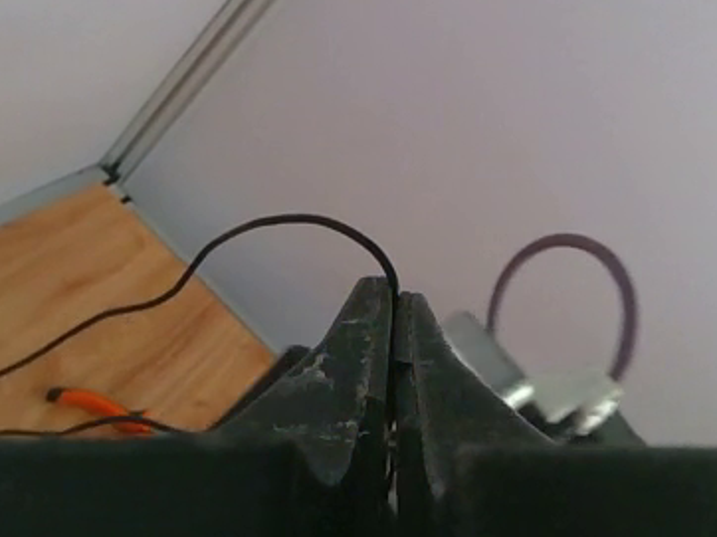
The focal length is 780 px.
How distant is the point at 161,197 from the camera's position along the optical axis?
99.5 cm

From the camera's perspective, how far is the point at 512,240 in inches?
34.56

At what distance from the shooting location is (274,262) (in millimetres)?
985

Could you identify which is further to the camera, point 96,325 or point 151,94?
point 151,94

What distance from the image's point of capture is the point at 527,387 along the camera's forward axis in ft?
0.890

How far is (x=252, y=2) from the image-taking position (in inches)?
33.12

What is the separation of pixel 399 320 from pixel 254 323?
921 mm

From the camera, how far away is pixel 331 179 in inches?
36.01

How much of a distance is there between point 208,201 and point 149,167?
89 mm

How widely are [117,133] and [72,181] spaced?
87 mm

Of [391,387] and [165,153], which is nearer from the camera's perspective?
[391,387]

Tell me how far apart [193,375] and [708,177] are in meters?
0.576

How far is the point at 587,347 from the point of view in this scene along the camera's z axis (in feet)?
2.944

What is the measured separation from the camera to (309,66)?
0.868 m

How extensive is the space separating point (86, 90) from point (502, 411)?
74.0cm

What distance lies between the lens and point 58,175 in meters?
0.876

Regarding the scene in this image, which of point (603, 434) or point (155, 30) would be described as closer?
point (603, 434)

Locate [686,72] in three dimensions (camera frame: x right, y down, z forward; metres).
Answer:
(0.331, -0.197, 0.751)

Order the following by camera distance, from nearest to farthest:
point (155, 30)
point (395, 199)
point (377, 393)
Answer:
point (377, 393), point (155, 30), point (395, 199)

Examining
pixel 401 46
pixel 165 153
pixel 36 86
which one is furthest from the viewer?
pixel 165 153

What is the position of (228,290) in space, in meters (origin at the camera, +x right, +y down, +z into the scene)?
(-0.168, 0.027, 1.021)

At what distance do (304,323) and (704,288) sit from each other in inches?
18.99

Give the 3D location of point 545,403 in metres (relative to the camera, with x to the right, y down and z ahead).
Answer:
(0.066, 0.047, 0.273)
